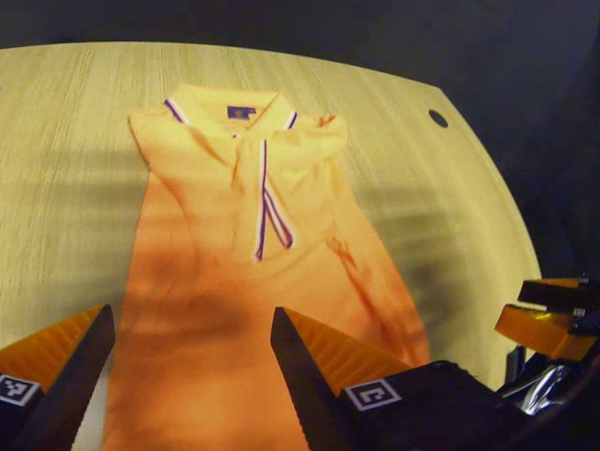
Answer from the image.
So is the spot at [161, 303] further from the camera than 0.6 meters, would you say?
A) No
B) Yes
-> A
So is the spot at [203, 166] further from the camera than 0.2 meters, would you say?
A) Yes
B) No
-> A
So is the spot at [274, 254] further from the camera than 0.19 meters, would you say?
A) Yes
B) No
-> A
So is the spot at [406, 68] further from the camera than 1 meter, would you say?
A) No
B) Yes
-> A
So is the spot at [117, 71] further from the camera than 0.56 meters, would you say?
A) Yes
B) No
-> B
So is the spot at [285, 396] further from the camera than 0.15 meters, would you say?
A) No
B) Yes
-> B
